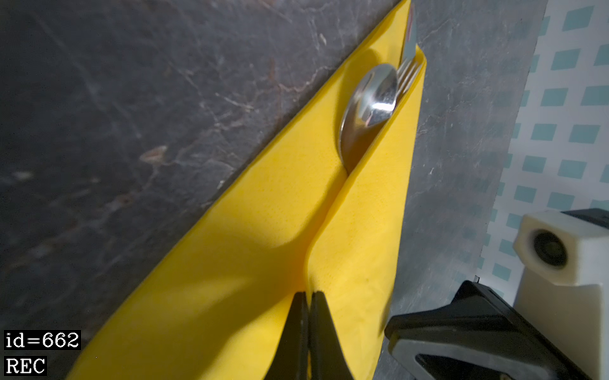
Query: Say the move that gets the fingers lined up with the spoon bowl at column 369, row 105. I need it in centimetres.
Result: right: 2.9; up: 7.4
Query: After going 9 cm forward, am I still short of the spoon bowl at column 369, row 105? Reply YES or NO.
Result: NO
